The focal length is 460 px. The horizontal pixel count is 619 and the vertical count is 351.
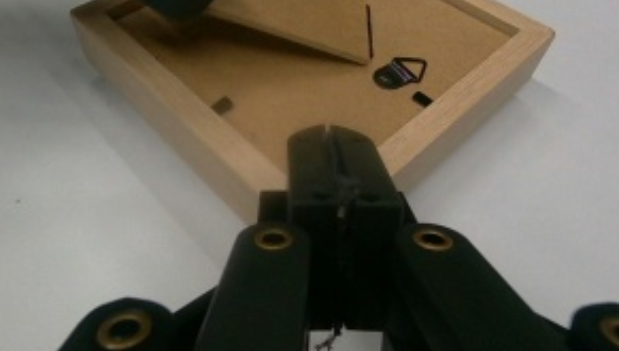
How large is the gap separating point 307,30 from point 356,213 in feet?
0.29

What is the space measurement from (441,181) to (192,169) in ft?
0.27

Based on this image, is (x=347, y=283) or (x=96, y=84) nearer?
(x=347, y=283)

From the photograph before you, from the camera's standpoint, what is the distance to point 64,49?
0.602ft

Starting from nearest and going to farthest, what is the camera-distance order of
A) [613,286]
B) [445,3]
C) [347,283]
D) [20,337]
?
[347,283], [20,337], [613,286], [445,3]

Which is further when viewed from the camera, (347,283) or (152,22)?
(152,22)

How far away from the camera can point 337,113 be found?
0.424 ft

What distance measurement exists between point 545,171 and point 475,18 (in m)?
0.06

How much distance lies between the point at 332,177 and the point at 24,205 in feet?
0.37

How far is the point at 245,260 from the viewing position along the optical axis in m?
0.07

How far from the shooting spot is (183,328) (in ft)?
0.20

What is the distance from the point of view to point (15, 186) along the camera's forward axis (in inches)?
5.69

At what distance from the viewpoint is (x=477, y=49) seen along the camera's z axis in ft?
0.51

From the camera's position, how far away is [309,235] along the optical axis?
75mm

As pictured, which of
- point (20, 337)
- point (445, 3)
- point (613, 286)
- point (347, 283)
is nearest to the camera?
point (347, 283)

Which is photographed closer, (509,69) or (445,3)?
(509,69)

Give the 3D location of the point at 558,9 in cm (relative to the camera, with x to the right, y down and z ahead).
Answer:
(11.8, -7.9, 22.2)

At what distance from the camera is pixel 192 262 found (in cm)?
13.4

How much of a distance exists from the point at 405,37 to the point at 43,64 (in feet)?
0.47

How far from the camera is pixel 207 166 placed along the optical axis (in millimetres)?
127

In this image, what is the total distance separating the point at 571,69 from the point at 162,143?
0.17 metres

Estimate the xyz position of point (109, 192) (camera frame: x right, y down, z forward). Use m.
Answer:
(-0.065, 0.006, 0.146)

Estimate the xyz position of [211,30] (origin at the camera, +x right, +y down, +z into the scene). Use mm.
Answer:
(-34, -50, 155)
